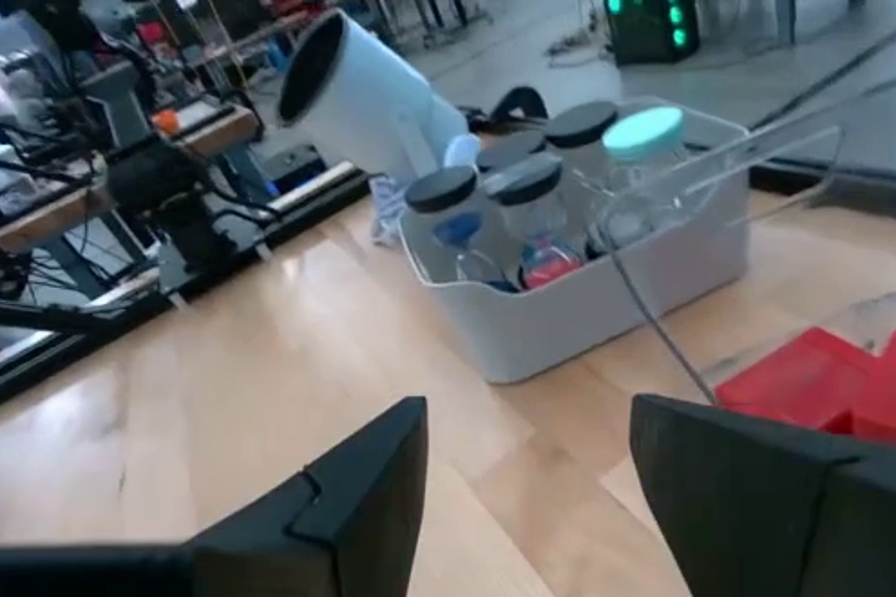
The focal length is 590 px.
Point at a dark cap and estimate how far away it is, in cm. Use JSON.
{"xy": [574, 129], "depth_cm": 35.0}
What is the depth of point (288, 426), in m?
0.398
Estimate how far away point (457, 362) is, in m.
0.386
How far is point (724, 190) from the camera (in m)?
0.314
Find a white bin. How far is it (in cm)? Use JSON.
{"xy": [525, 331], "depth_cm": 32.5}
